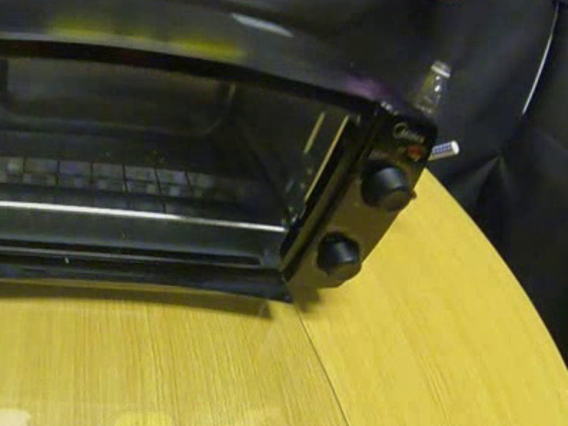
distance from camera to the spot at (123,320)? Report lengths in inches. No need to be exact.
11in.
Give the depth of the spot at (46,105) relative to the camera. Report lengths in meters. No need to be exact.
0.38m.
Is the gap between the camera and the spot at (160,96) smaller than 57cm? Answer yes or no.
Yes.
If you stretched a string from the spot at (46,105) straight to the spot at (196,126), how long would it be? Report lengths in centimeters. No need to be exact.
15cm.
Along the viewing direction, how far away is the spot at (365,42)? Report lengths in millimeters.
782mm.
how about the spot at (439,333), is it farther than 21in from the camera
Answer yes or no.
No.
